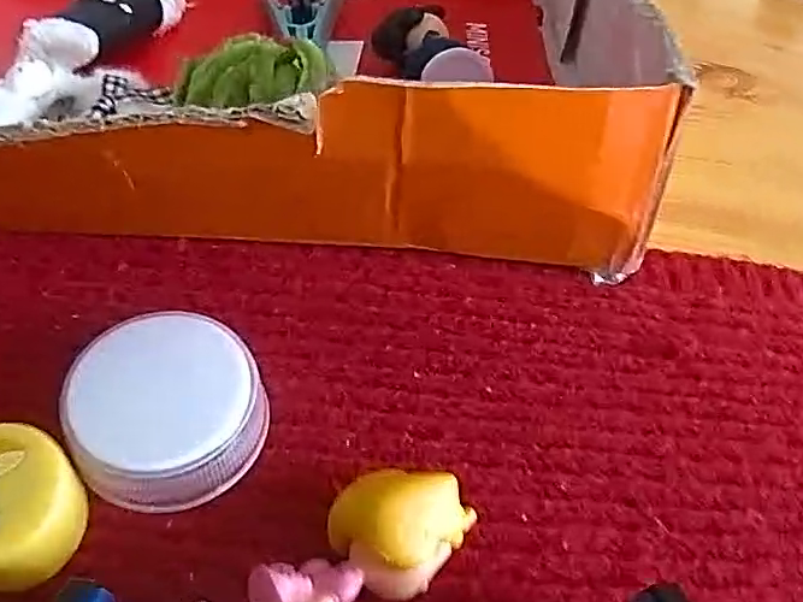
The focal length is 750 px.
To centre the white round lid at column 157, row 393, which direction would be counterproductive to pan, left or right?
A: left B: right
Answer: B: right
After exchanging the two side halves of this picture, would the right half contain the white round lid?
A: no B: yes
Answer: B: yes
